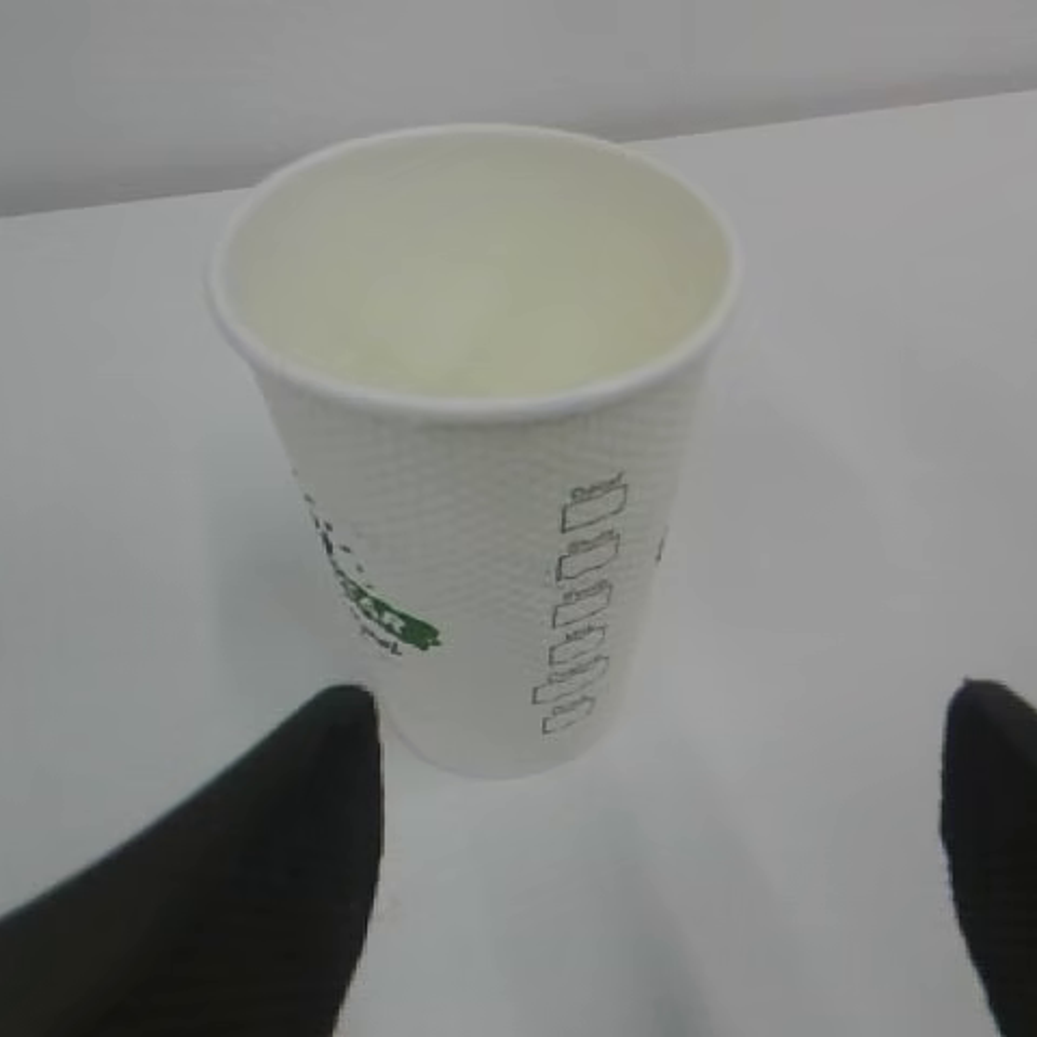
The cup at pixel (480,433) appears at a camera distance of 147 millimeters.
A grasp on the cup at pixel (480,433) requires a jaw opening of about 73 millimeters.
